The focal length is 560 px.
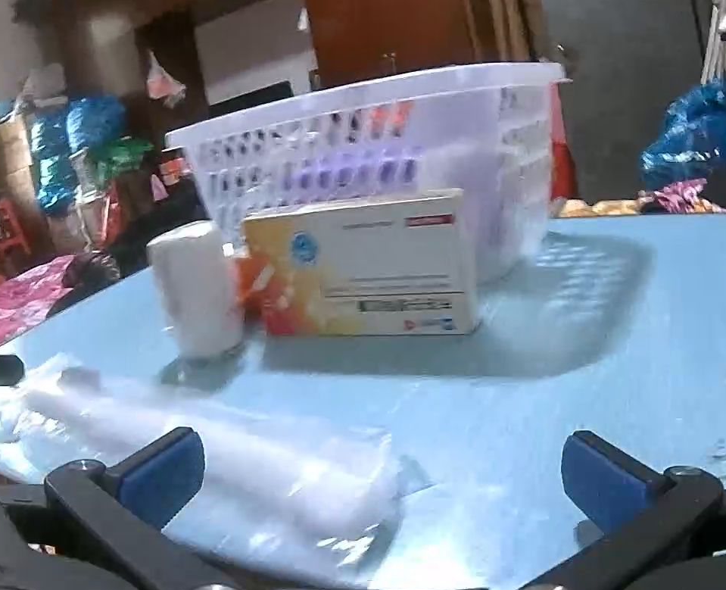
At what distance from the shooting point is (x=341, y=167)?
346 millimetres

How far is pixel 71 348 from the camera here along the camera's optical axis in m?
0.385

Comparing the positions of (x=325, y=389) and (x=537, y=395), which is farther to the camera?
(x=325, y=389)

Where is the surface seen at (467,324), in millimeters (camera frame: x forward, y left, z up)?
(276, -51, -15)

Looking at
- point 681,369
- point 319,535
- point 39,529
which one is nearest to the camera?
point 39,529

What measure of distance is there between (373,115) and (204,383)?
0.574 ft

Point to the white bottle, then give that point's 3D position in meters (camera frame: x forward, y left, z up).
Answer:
[194,297], at (0.297, 0.091, -0.001)

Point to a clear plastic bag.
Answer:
(240, 467)

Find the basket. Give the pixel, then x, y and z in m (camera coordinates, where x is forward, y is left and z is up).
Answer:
[376, 172], at (0.333, -0.008, 0.073)

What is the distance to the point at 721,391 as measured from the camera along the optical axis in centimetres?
18.4

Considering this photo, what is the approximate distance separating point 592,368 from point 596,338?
0.029m

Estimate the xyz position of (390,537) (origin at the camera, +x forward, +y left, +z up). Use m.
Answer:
(0.157, -0.008, -0.072)

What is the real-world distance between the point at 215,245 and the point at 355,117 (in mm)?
109

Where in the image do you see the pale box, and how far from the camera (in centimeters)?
(365, 263), 28.7 centimeters

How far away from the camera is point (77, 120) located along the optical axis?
2.963 m

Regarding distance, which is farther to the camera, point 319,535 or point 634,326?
point 634,326

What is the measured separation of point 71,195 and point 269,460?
345.2 cm

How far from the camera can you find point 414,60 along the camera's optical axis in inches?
97.14

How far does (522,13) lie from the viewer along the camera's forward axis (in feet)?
8.377

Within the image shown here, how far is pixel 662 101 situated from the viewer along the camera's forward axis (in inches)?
92.64

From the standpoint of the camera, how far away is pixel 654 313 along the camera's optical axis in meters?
0.256
